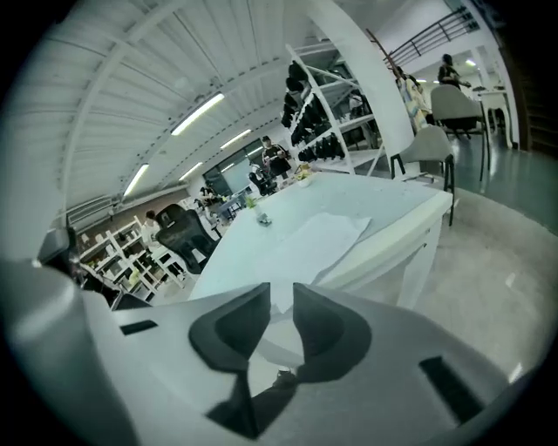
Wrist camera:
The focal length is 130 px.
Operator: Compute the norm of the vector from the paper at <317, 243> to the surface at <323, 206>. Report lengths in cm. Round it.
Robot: About 16 cm.
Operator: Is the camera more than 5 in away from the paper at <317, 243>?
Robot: yep
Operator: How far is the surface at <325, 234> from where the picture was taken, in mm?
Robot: The camera is 252 mm from the surface at <325, 234>.
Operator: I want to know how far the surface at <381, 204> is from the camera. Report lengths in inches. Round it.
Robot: It's roughly 9 in from the lens.
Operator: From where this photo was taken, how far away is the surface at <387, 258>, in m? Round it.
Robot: Looks like 0.16 m.
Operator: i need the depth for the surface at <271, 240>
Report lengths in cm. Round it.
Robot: It's about 34 cm away.
